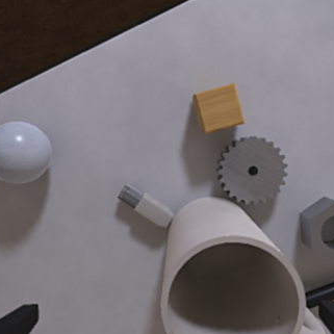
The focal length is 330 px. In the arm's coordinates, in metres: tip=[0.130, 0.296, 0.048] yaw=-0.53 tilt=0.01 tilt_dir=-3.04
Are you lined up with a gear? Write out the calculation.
Gear: pixel (260, 175)
Spot straight below the gripper: (178, 222)
Offset right in the image ≈ 0.059 m
Offset up in the image ≈ 0.036 m
Image right, in the arm's axes = (cos(yaw), sin(yaw)) = (cos(-0.53), sin(-0.53)) = (0.863, -0.506)
Image up, in the arm's axes = (-sin(yaw), cos(yaw)) = (0.506, 0.863)
Move = offset right · image right + offset up · image up = 0.059 · (0.863, -0.506) + 0.036 · (0.506, 0.863) = (0.069, 0.001) m
Goal = tip + move = (0.130, 0.296) + (0.069, 0.001) = (0.199, 0.297) m
Distance to move = √(0.069² + 0.001²) = 0.069 m
Lined up (within 0.02 m)? 0.069 ≥ 0.02, so no
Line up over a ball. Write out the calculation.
Ball: pixel (17, 152)
Spot straight below the gripper: (178, 222)
Offset right in the image ≈ -0.101 m
Offset up in the image ≈ 0.056 m
Image right, in the arm's axes = (cos(yaw), sin(yaw)) = (cos(-0.53), sin(-0.53)) = (0.863, -0.506)
Image up, in the arm's axes = (-sin(yaw), cos(yaw)) = (0.506, 0.863)
Move = offset right · image right + offset up · image up = -0.101 · (0.863, -0.506) + 0.056 · (0.506, 0.863) = (-0.059, 0.099) m
Goal = tip + move = (0.130, 0.296) + (-0.059, 0.099) = (0.071, 0.395) m
Distance to move = √((-0.059)² + 0.099²) = 0.115 m
Lined up before moving (within 0.02 m)? 0.115 ≥ 0.02, so no
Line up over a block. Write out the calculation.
Block: pixel (218, 108)
Spot straight below the gripper: (178, 222)
Offset right in the image ≈ 0.028 m
Offset up in the image ≈ 0.081 m
Image right, in the arm's axes = (cos(yaw), sin(yaw)) = (cos(-0.53), sin(-0.53)) = (0.863, -0.506)
Image up, in the arm's axes = (-sin(yaw), cos(yaw)) = (0.506, 0.863)
Move = offset right · image right + offset up · image up = 0.028 · (0.863, -0.506) + 0.081 · (0.506, 0.863) = (0.065, 0.056) m
Goal = tip + move = (0.130, 0.296) + (0.065, 0.056) = (0.195, 0.352) m
Distance to move = √(0.065² + 0.056²) = 0.086 m
Lined up before moving (within 0.02 m)? 0.086 ≥ 0.02, so no
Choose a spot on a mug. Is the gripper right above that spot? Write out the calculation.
Mug: pixel (231, 293)
Spot straight below the gripper: (178, 222)
Offset right in the image ≈ 0.036 m
Offset up in the image ≈ -0.043 m
Image right, in the arm's axes = (cos(yaw), sin(yaw)) = (cos(-0.53), sin(-0.53)) = (0.863, -0.506)
Image up, in the arm's axes = (-sin(yaw), cos(yaw)) = (0.506, 0.863)
Move = offset right · image right + offset up · image up = 0.036 · (0.863, -0.506) + (-0.043) · (0.506, 0.863) = (0.009, -0.055) m
Goal = tip + move = (0.130, 0.296) + (0.009, -0.055) = (0.139, 0.241) m
Distance to move = √(0.009² + (-0.055)²) = 0.056 m
Lined up (within 0.02 m)? 0.056 ≥ 0.02, so no
